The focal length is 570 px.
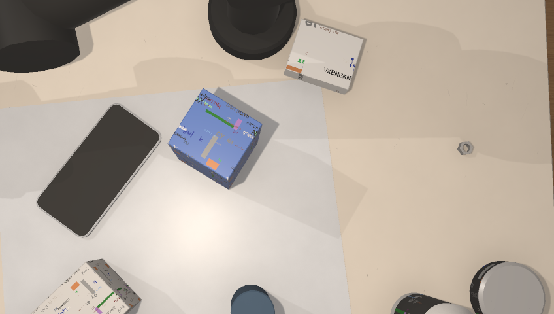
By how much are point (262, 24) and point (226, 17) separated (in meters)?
0.057

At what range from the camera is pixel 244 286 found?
2.245 feet

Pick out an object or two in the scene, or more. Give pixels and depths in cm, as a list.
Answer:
- box (323, 57): 72.3 cm
- nut (468, 145): 74.6 cm
- phone (98, 170): 70.1 cm

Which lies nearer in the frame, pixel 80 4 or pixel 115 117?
pixel 80 4

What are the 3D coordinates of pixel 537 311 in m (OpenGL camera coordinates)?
(0.319, -0.188, -0.692)

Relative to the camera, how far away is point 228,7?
679mm

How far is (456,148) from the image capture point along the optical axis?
749 mm

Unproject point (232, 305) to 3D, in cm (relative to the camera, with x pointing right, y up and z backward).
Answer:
(-4.8, -16.2, -62.1)

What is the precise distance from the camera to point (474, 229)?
736 millimetres

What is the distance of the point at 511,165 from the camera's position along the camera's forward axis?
751 millimetres

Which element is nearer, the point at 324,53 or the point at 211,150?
the point at 211,150

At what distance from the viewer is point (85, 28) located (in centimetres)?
73.3

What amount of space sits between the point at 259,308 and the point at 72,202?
26.6cm

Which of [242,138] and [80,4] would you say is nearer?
[80,4]

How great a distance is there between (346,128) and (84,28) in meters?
0.364

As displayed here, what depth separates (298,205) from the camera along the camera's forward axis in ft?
2.368

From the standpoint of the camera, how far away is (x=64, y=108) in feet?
2.349

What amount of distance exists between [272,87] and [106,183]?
242 mm
